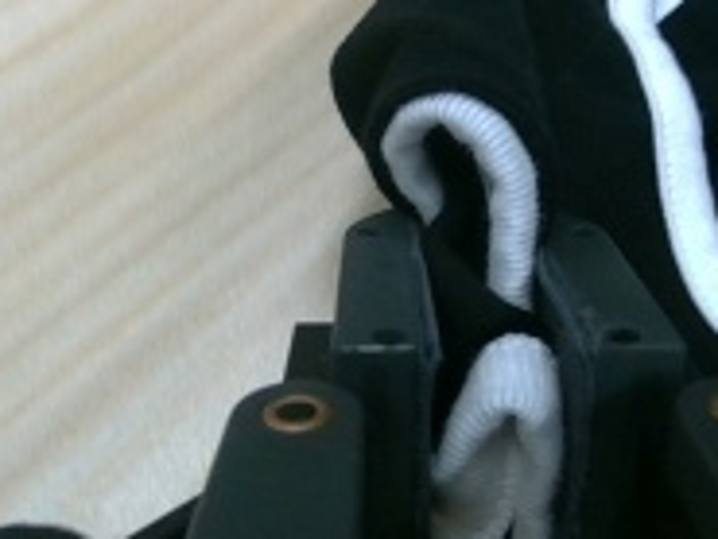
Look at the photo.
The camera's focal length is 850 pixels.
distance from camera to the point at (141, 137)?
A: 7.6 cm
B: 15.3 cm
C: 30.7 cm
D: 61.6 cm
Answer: B
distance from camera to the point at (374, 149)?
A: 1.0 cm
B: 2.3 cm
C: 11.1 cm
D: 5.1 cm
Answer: C
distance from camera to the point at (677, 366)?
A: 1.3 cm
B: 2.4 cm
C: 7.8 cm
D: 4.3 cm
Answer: C
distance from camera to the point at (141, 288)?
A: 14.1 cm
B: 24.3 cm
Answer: A
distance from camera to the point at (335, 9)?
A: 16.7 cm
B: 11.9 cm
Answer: A
